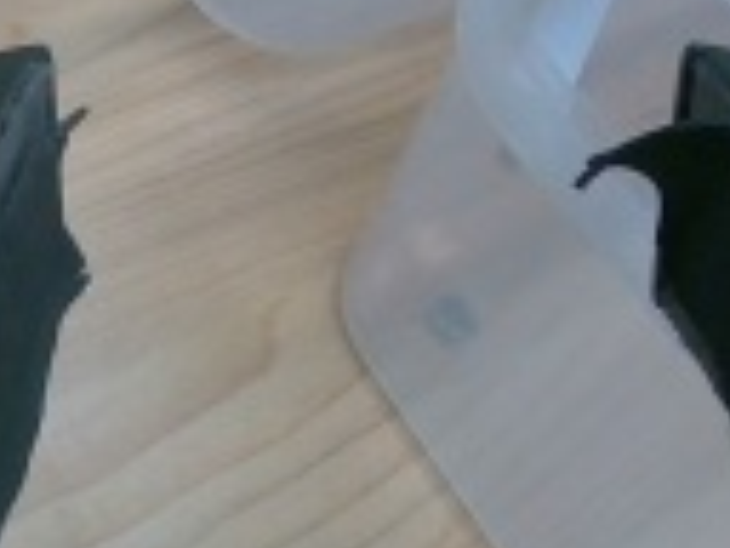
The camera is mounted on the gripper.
How far off is the spot at pixel <350, 430> from whoever took this picture (m)?
0.274

Guess how far the spot at pixel <173, 282> is from the lens. I need it in m.
0.280

The spot at pixel <139, 322> farther than the spot at pixel <527, 179> by (m)?
0.051

Distance of the spot at pixel <350, 430> relative to the spot at pixel <219, 185> (m)?
0.068

Not the pixel distance, the real one: how far is the spot at pixel <173, 282> from the spot at pixel <424, 505> (m)?
0.074

what is distance of the spot at pixel <424, 505> to the camera
I need it in m.
0.271

Checking: how far is the spot at pixel <219, 185> from my camera right now (m)?
0.298

